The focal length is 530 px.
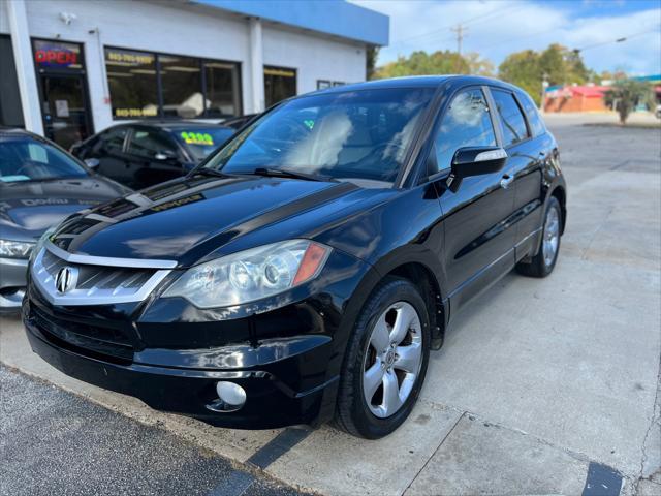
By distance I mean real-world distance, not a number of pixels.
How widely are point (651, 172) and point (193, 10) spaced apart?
40.4 feet

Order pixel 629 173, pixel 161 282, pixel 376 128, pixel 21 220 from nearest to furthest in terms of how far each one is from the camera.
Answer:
pixel 161 282
pixel 376 128
pixel 21 220
pixel 629 173

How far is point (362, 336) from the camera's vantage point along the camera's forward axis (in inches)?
90.0

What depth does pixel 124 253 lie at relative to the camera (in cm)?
227

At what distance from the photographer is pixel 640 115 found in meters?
57.9

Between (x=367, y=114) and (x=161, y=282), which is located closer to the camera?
(x=161, y=282)

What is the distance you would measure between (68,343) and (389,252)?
1498 mm

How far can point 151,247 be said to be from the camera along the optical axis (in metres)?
2.26

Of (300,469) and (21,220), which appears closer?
(300,469)

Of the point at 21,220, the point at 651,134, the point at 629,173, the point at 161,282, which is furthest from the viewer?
the point at 651,134

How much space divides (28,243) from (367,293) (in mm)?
2806

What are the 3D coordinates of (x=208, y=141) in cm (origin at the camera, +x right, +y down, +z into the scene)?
(-175, -153, 757)

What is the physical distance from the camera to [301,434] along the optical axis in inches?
108

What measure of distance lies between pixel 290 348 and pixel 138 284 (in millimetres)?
689

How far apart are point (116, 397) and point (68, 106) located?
1047cm

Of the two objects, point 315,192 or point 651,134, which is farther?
point 651,134

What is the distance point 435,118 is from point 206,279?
1.71 metres

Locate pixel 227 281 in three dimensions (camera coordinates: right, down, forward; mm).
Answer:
(-409, 133, 2102)

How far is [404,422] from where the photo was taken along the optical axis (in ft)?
9.10

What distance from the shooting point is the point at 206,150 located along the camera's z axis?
743 centimetres

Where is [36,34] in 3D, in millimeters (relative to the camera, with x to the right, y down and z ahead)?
(-5960, -4326, 10719)

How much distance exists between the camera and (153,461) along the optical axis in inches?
99.8

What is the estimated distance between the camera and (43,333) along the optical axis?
2.48 meters
